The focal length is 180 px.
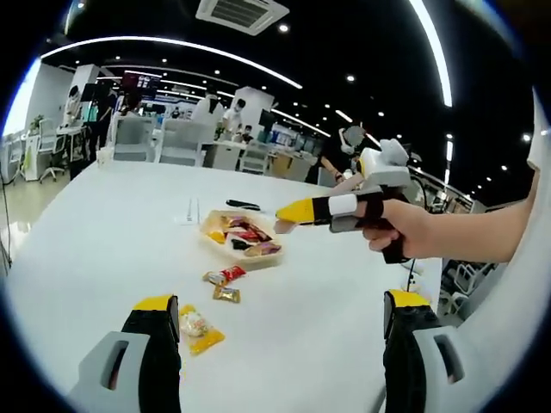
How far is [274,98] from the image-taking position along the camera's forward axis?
5.150m

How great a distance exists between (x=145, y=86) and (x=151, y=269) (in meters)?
2.682

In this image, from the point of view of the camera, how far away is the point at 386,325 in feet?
0.249

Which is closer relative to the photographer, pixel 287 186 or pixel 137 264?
pixel 137 264

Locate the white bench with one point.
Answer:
[103, 249]

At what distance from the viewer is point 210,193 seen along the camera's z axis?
645 millimetres

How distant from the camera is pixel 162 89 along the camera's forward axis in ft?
14.727

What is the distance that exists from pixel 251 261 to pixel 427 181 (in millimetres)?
6735

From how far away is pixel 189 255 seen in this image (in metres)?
0.323

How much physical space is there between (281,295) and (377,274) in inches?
13.01

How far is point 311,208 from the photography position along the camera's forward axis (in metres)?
0.207

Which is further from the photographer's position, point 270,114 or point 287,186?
point 270,114

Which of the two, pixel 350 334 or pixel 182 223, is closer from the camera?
pixel 350 334

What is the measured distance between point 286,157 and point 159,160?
11.725ft

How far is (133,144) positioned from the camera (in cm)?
132.1

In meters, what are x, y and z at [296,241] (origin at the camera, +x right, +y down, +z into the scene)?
(0.053, 0.088, 0.518)

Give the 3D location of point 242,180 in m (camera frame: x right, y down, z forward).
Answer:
(-0.190, -0.162, 0.948)

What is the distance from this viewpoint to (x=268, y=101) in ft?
16.523
